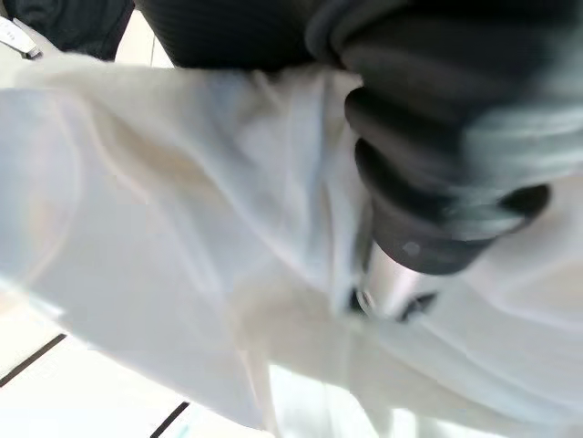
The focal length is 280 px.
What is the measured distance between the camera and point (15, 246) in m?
0.109

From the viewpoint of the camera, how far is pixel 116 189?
3.93 inches

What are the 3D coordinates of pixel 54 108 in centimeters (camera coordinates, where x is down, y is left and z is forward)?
(-4.4, 8.4, 9.6)

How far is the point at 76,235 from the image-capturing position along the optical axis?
0.108m

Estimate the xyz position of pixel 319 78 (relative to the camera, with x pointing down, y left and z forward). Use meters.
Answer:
(-0.039, -0.004, 0.070)

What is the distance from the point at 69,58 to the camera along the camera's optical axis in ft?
0.313

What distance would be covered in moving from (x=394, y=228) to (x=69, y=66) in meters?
0.115

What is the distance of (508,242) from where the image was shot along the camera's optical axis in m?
0.073

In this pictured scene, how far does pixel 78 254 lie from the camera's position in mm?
109

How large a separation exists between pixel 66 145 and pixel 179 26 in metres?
0.064

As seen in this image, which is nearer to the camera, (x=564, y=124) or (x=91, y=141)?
(x=564, y=124)

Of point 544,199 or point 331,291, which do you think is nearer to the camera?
point 544,199

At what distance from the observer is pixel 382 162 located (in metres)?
0.059

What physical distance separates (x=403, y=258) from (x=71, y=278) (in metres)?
0.120

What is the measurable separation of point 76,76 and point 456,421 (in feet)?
0.550

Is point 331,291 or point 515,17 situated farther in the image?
point 331,291

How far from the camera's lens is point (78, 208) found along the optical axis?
0.106 meters

